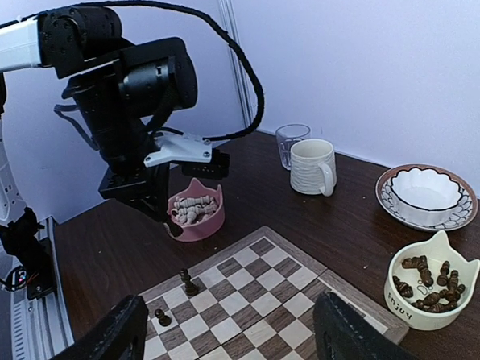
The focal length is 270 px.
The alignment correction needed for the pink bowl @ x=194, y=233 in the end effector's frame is 60 mm to the left and 218 mm down.
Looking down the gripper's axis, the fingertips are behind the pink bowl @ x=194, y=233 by 328 mm.
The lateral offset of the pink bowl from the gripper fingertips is 60 mm to the left.
